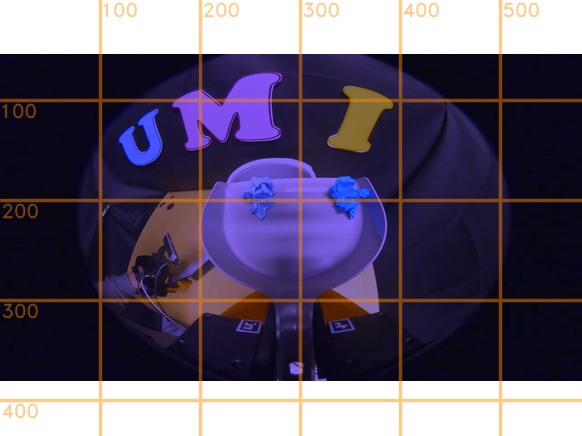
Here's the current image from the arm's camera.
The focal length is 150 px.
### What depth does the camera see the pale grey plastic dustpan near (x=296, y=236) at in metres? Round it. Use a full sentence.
The estimated depth of the pale grey plastic dustpan near (x=296, y=236) from the camera is 0.17 m.

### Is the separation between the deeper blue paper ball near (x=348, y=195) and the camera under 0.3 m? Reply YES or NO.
YES

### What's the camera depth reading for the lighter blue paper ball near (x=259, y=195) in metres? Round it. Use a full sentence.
The camera sees the lighter blue paper ball near (x=259, y=195) at a depth of 0.19 m.

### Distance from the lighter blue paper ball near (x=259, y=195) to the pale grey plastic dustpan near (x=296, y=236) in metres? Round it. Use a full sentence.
The real-world distance between the pale grey plastic dustpan near (x=296, y=236) and the lighter blue paper ball near (x=259, y=195) is approximately 0.08 m.

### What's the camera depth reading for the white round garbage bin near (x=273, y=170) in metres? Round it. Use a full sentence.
The white round garbage bin near (x=273, y=170) lies at roughly 0.46 m from the camera.

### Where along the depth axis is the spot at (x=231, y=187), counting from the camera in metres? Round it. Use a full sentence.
The spot at (x=231, y=187) appears at a camera distance of 0.19 m.

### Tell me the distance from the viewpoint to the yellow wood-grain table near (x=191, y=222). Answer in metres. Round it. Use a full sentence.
Along the camera's viewing axis, the yellow wood-grain table near (x=191, y=222) is 0.53 m out.

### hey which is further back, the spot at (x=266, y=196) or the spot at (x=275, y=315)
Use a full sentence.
Between the spot at (x=266, y=196) and the spot at (x=275, y=315), the one lying at greater depth is the spot at (x=266, y=196).

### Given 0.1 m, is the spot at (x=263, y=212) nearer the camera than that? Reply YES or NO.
NO

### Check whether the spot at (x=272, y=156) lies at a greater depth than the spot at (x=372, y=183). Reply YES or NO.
NO

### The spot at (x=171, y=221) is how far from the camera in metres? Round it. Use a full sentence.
The camera sees the spot at (x=171, y=221) at a depth of 0.53 m.

